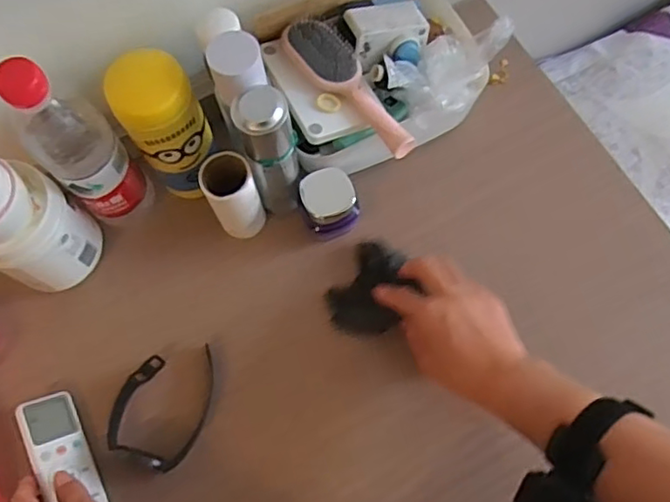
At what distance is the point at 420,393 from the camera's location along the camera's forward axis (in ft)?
1.773

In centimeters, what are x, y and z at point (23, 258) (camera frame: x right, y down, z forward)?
(-26.7, 0.6, 51.1)

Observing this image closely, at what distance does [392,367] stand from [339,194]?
0.543 feet

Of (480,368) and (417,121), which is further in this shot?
(417,121)

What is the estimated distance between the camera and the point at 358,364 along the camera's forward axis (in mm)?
547

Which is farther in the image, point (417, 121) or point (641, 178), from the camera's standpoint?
point (641, 178)

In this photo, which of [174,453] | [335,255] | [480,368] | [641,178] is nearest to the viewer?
[480,368]

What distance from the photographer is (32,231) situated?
0.490 metres

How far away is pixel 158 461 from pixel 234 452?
0.064 metres

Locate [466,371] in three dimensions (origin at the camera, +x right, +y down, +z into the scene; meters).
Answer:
(0.101, 0.093, 0.457)

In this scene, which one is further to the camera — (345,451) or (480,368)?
(345,451)

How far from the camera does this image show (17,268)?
521 millimetres

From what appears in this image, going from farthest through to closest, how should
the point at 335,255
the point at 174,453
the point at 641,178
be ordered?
the point at 641,178, the point at 335,255, the point at 174,453

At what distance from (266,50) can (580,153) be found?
33.8cm

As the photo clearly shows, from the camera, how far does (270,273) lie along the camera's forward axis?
1.905 feet

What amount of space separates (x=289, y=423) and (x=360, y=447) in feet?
0.219

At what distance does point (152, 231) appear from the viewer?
0.605m

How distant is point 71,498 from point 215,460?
122mm

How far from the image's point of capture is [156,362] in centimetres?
54.7

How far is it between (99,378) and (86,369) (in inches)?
0.64

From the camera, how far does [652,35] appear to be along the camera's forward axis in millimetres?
861

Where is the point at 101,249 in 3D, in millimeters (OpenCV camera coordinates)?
(-230, -1, 588)

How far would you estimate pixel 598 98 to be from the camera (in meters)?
0.824
